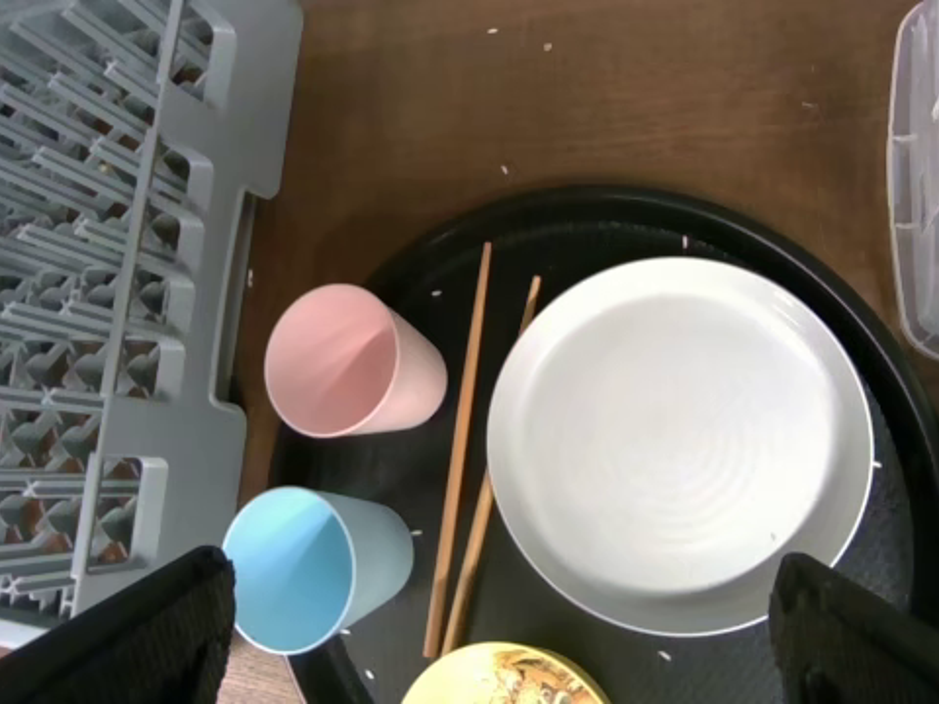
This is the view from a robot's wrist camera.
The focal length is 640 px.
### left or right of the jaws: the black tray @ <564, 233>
right

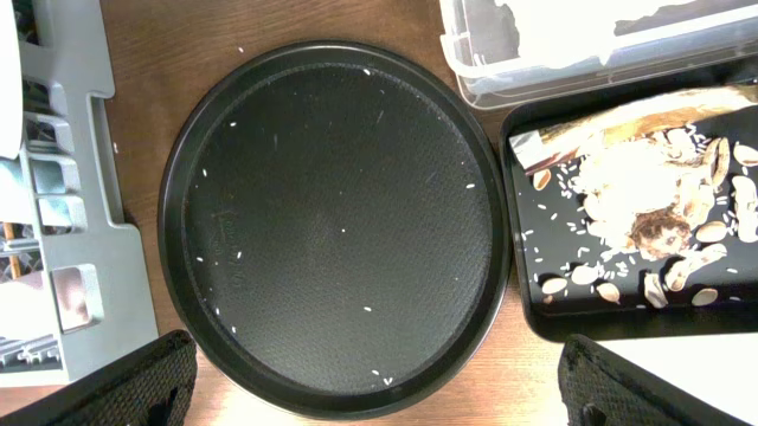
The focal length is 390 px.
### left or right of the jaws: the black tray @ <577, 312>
right

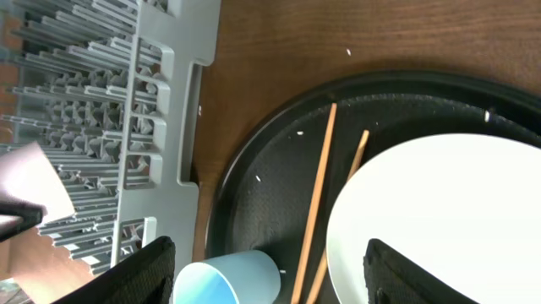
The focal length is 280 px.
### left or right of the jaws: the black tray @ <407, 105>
right

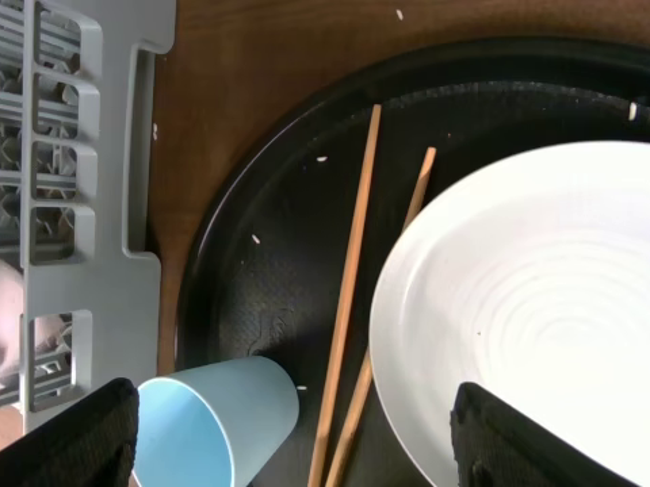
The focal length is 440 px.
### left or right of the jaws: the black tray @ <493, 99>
right

